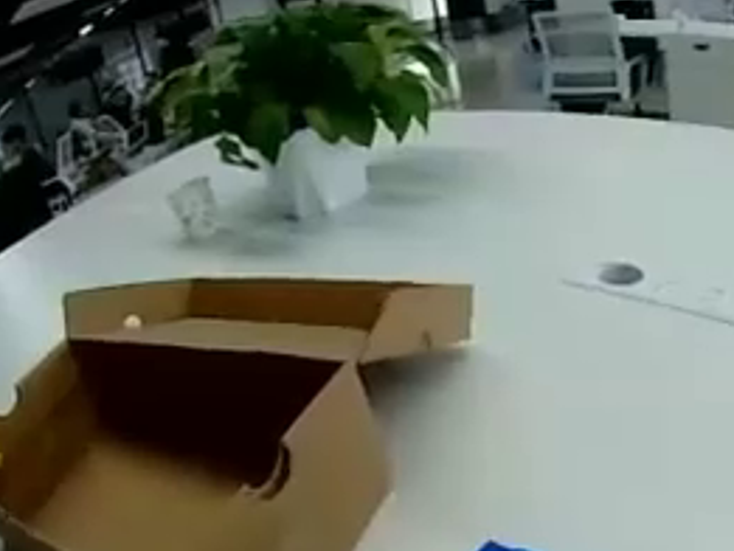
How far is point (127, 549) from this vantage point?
0.335m

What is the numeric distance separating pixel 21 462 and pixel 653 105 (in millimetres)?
3393

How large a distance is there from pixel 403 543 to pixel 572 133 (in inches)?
33.26

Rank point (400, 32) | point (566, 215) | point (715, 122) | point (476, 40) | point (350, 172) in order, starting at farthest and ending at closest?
point (476, 40) > point (715, 122) > point (350, 172) > point (400, 32) > point (566, 215)

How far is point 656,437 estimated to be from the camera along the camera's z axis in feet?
1.021

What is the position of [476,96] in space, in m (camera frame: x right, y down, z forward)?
(0.799, -1.417, 4.456)

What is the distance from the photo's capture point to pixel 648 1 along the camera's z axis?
4.458 m

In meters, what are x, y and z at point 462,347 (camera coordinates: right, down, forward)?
(0.073, 0.055, 0.447)

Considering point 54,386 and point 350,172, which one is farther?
point 350,172

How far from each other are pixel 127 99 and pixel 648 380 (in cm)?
629.7

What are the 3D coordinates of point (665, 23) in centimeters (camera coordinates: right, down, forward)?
(155.8, -150.2, 283.3)

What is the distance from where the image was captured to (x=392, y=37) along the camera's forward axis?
28.46 inches

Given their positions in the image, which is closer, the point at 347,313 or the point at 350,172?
the point at 347,313

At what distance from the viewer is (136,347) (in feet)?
1.304

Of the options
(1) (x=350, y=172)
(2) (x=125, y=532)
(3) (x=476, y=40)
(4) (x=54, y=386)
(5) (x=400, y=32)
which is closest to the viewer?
(2) (x=125, y=532)

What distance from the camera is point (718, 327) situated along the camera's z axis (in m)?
0.391

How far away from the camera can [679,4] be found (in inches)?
174.23

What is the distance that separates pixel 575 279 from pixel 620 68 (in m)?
2.912

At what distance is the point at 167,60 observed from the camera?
5785 mm

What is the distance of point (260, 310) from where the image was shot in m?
0.528

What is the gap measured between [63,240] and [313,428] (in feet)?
3.976

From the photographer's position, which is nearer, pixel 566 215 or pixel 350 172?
pixel 566 215

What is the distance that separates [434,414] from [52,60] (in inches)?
250.92
